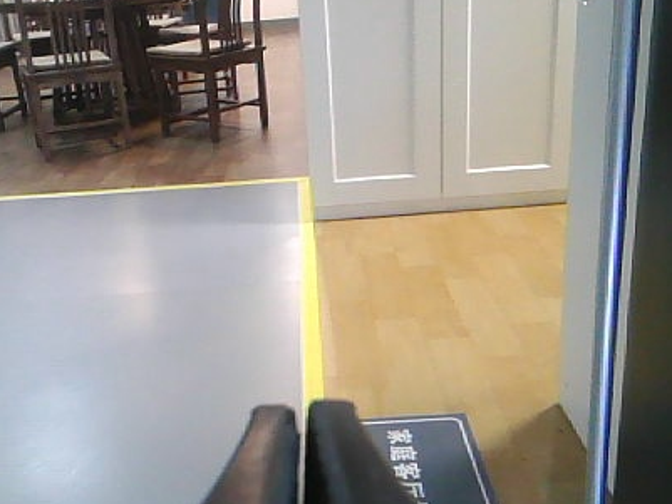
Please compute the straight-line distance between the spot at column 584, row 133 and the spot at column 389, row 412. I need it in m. 0.729
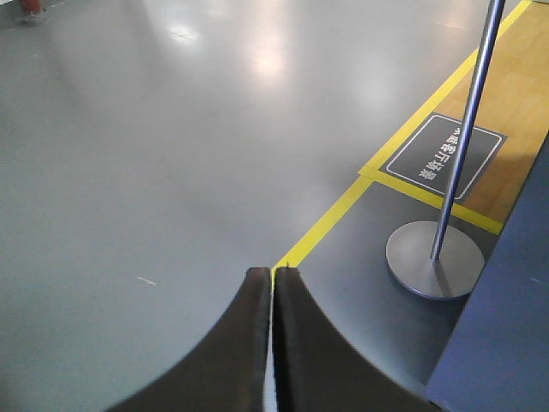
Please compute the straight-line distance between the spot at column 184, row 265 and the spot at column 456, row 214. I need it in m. 0.889
